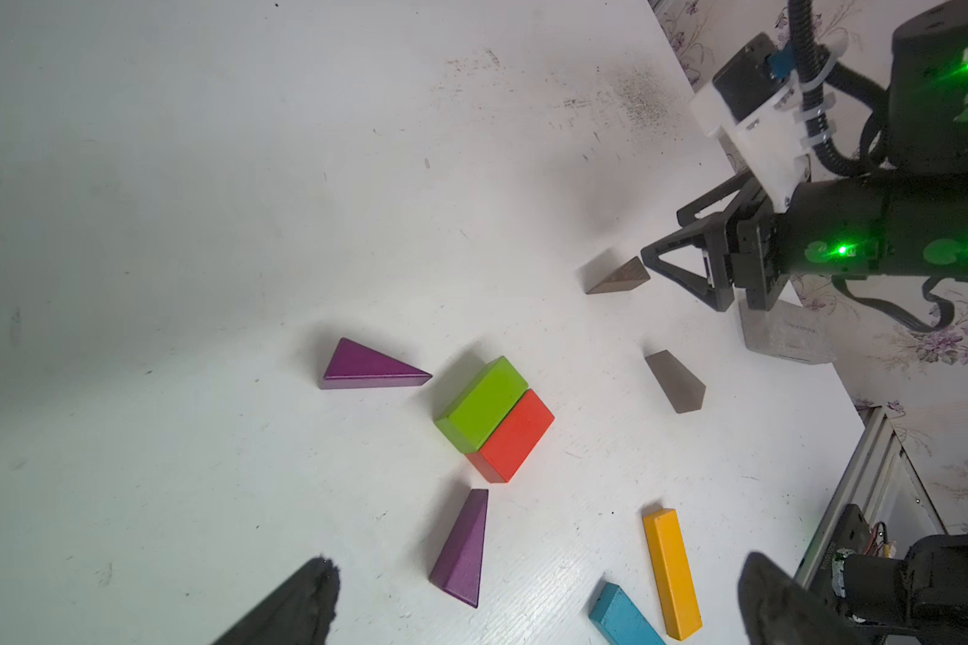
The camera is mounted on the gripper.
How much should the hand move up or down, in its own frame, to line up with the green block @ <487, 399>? 70 mm down
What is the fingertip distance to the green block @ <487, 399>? Roughly 189 mm
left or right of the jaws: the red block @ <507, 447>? Left
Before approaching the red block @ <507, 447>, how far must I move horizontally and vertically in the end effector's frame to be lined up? 22 mm left, then 97 mm down
